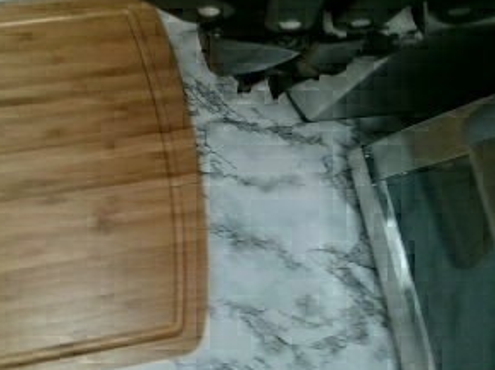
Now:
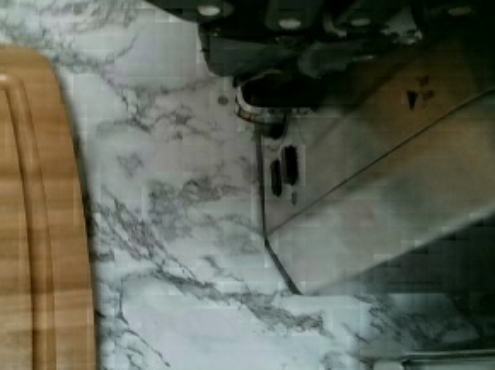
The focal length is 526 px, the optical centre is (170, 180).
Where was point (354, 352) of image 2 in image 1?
[340, 153]
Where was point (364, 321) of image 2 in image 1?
[347, 136]
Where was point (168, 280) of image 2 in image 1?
[230, 123]
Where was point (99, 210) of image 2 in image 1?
[187, 86]
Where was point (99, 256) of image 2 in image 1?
[190, 112]
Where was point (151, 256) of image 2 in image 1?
[219, 110]
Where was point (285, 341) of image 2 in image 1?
[300, 151]
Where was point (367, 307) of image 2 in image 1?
[349, 128]
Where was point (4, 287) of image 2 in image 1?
[145, 130]
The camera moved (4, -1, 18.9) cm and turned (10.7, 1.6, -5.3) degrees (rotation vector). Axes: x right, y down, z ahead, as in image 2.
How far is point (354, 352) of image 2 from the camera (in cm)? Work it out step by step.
Match in image 1: (340, 153)
Lens distortion: small
Corrected for the turn = (340, 153) rotated by (-10.7, -1.6, 5.3) degrees = (323, 267)
Parallax in y = 267 - 352 = -85 px
Pixels from centre = 267 - 180 = 87 px
Depth = (focal length * move down - pixels from centre * move ahead) / parallax = (526 * (-1) - 87 * 18.9) / (-85) = (-526 - 1644.3) / (-85) = -2170.3 / (-85) = 25.5 cm
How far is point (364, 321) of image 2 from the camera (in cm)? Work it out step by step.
Match in image 1: (347, 136)
Lens distortion: small
Corrected for the turn = (347, 136) rotated by (-10.7, -1.6, 5.3) degrees = (330, 250)
Parallax in y = 250 - 321 = -71 px
Pixels from centre = 250 - 180 = 70 px
Depth = (focal length * move down - pixels from centre * move ahead) / parallax = (526 * (-1) - 70 * 18.9) / (-71) = (-526 - 1323) / (-71) = -1849 / (-71) = 26.0 cm
